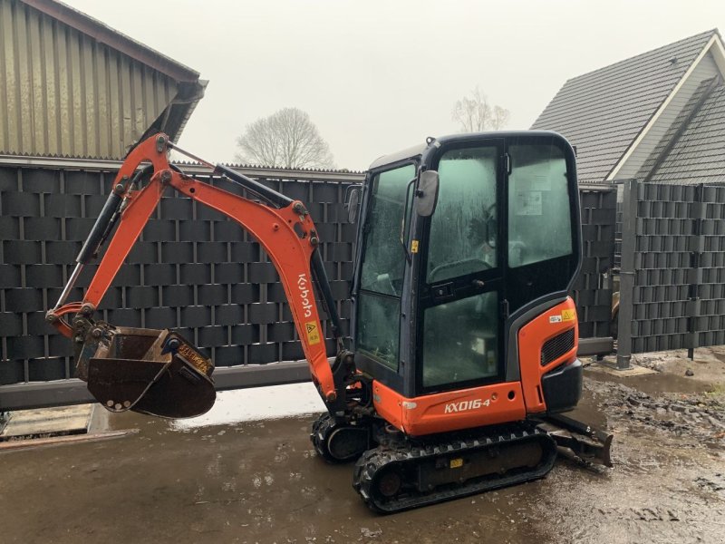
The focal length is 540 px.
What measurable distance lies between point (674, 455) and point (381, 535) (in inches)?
110

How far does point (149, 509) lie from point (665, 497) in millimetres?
3665

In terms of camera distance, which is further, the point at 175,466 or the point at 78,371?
the point at 175,466

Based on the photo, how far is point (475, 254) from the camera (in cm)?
372

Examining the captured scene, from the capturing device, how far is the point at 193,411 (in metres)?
3.69

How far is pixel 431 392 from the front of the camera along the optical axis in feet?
11.9

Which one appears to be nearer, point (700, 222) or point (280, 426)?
point (280, 426)

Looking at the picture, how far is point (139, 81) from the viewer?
30.8 ft

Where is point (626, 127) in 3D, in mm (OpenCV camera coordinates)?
(7652, -4187, 15688)

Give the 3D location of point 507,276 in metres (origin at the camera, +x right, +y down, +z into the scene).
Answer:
(1.01, 0.03, 3.79)

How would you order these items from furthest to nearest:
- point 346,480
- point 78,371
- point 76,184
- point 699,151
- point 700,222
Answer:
point 699,151 → point 700,222 → point 76,184 → point 346,480 → point 78,371

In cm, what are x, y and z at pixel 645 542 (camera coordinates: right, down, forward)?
(175, 167, 334)

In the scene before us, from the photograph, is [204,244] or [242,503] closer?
[242,503]

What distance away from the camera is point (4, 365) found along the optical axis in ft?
16.2

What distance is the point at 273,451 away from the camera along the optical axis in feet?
15.5

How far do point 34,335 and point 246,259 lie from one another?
2.05 metres

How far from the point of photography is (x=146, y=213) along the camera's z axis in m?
3.80

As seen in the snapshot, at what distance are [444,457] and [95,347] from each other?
247 centimetres

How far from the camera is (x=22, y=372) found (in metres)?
5.01

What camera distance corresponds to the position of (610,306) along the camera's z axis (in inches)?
294

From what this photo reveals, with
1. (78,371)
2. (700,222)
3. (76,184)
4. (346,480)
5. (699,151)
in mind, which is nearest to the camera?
(78,371)

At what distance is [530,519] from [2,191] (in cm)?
509

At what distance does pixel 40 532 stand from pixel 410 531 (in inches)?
92.8
